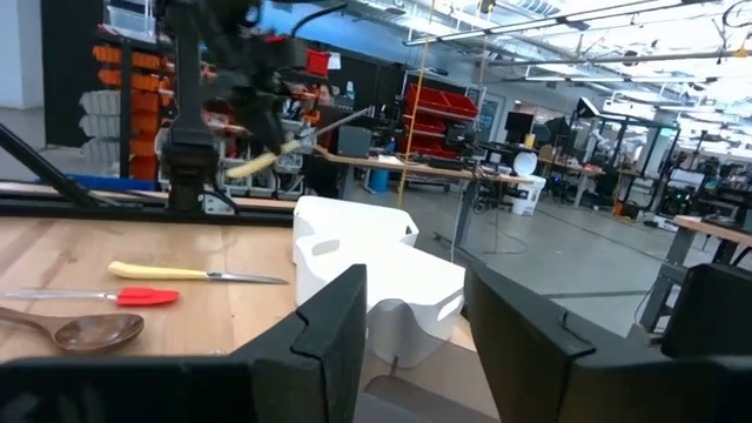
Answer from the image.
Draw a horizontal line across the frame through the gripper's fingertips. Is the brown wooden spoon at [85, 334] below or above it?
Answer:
In the frame, the brown wooden spoon at [85, 334] is below the gripper's fingertips.
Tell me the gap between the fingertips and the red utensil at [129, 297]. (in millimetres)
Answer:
approx 421 millimetres
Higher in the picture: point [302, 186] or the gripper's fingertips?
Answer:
Point [302, 186] is higher in the picture.
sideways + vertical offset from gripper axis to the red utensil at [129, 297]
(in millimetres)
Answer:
The alignment correction needed for the red utensil at [129, 297] in the gripper frame is 282 millimetres to the left and 175 millimetres down.
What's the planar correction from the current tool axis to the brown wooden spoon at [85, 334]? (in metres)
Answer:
Shift 0.270 metres to the left and 0.161 metres down.
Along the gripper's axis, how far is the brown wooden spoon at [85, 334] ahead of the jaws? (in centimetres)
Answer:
It's 17.9 centimetres.
